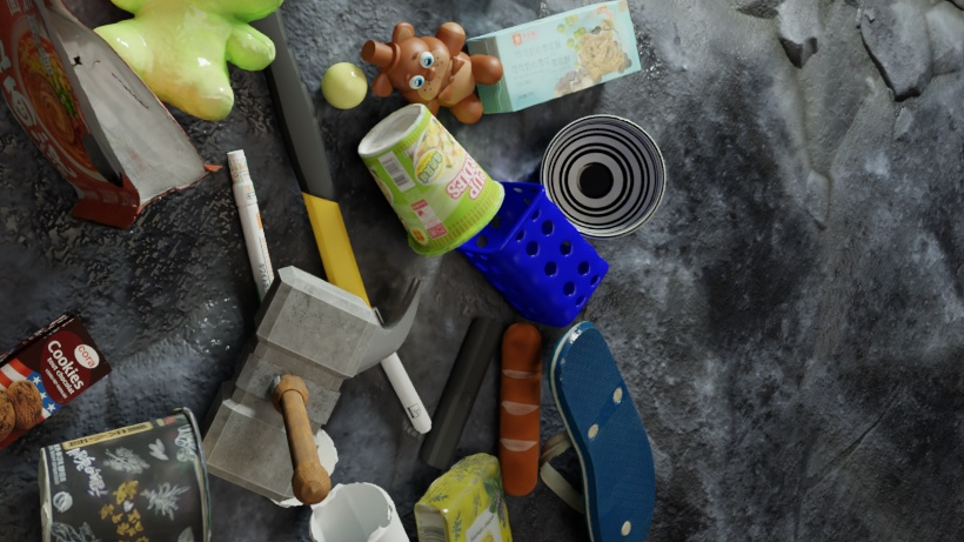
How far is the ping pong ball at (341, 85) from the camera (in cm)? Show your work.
Opposite edges: (344, 61), (344, 109)
Actual size across the view ≈ 4.1 cm
Size in the image = 109 - 61 = 48 px
Focal length ≈ 1080 px
Distance = focal length × actual size / size in the image = 1080 × 4.1 / 48 = 92.2 cm
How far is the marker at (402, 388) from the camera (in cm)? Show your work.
Opposite edges: (388, 356), (427, 433)
Actual size across the view ≈ 7.8 cm
Size in the image = √((427 - 388)² + (433 - 356)²) = 86 px
Distance = focal length × actual size / size in the image = 1080 × 7.8 / 86 = 98.0 cm
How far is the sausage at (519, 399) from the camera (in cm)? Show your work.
Opposite edges: (521, 321), (518, 496)
Actual size across the view ≈ 16.8 cm
Size in the image = √((521 - 518)² + (496 - 321)²) = 175 px
Distance = focal length × actual size / size in the image = 1080 × 16.8 / 175 = 103.7 cm
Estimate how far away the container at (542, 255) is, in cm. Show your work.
Opposite edges: (501, 182), (599, 284)
Actual size across the view ≈ 13.3 cm
Size in the image = √((599 - 501)² + (284 - 182)²) = 141 px
Distance = focal length × actual size / size in the image = 1080 × 13.3 / 141 = 101.9 cm
